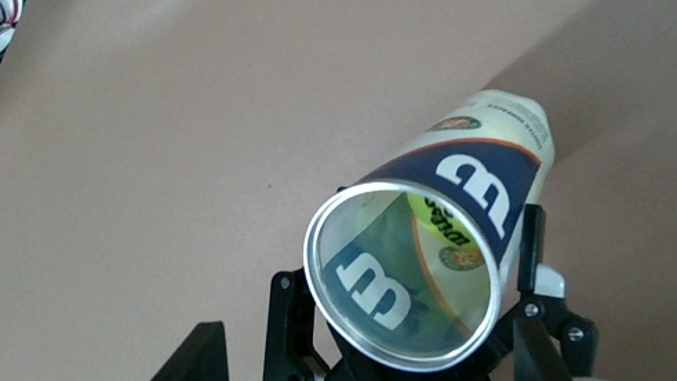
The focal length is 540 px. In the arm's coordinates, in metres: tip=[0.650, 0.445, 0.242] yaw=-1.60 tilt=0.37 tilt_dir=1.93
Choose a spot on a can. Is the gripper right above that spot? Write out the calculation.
Can: pixel (412, 247)
Spot straight below the gripper: (441, 229)
Gap right in the picture ≈ -0.012 m
Gap up in the picture ≈ -0.008 m
Picture right, in the arm's axes = (cos(yaw), sin(yaw)) = (cos(-1.60), sin(-1.60)) = (-0.029, -1.000)
Picture up, in the arm's axes = (-sin(yaw), cos(yaw)) = (1.000, -0.029)
Move = gap right × picture right + gap up × picture up = -0.012 × (-0.029, -1.000) + (-0.008) × (1.000, -0.029) = (-0.008, 0.012) m
New position = tip + move = (0.650, 0.445) + (-0.008, 0.012) = (0.642, 0.457) m
Distance to move = √((-0.008)² + 0.012²) = 0.014 m
Lined up (within 0.02 m)? 0.014 < 0.02, so yes
